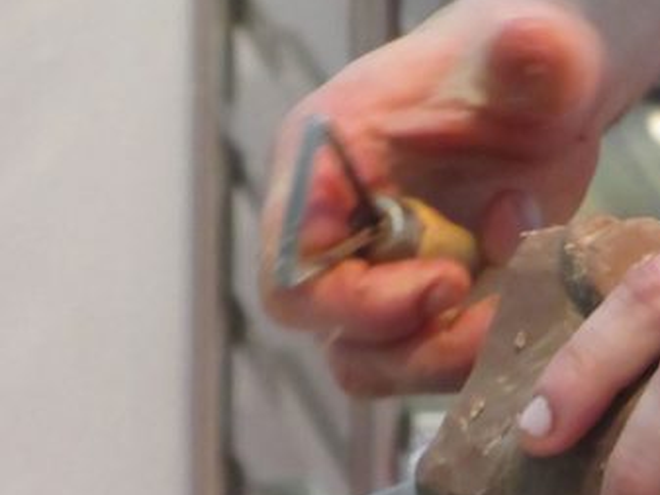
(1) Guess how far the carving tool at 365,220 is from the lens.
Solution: 100.1 centimetres.
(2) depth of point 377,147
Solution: 102.8 centimetres.
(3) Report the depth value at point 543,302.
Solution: 90.6 centimetres.
